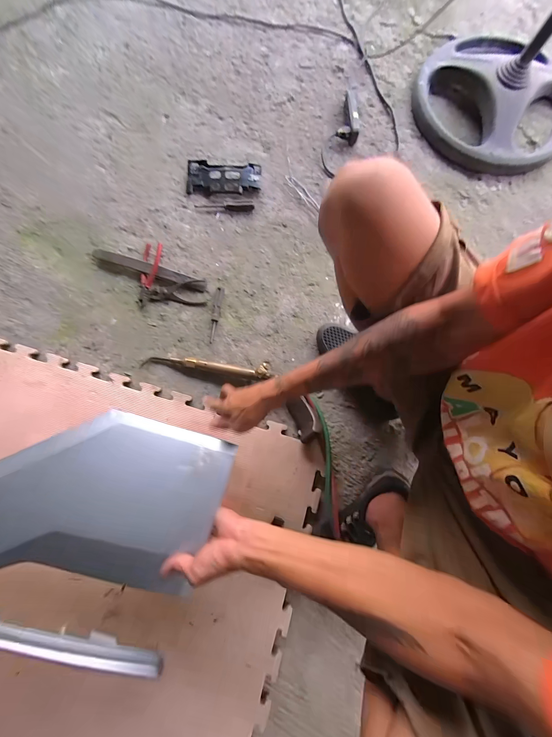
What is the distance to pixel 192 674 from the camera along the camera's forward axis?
49.4 cm

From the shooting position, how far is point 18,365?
0.630m

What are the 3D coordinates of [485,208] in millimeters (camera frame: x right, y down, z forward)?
(605, -463, 758)

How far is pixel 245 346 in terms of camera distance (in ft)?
2.203

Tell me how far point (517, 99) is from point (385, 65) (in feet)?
1.367

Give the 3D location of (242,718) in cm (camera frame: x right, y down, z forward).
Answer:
(-6.6, 68.0, 51.0)

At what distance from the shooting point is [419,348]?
297 millimetres

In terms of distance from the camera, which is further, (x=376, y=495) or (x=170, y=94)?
(x=170, y=94)

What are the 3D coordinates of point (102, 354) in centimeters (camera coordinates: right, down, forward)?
(-43.8, -3.6, 66.3)

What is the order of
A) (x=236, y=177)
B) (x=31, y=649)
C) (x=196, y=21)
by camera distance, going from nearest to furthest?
(x=31, y=649) < (x=236, y=177) < (x=196, y=21)

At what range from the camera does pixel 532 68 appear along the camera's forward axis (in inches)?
28.61

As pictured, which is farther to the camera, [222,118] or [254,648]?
[222,118]

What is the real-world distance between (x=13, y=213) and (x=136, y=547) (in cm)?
92.9

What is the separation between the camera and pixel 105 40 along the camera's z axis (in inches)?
33.17

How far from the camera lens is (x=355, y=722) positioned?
1.756 feet

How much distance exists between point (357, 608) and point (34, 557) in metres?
0.420

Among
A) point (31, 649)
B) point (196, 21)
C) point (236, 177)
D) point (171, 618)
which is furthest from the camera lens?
point (196, 21)

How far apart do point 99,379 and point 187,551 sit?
46.5cm

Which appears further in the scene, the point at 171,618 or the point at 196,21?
the point at 196,21

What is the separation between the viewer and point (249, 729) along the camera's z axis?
508mm

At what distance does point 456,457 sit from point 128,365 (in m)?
0.690

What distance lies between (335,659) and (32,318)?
106.3cm

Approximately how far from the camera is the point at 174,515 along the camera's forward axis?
396 mm
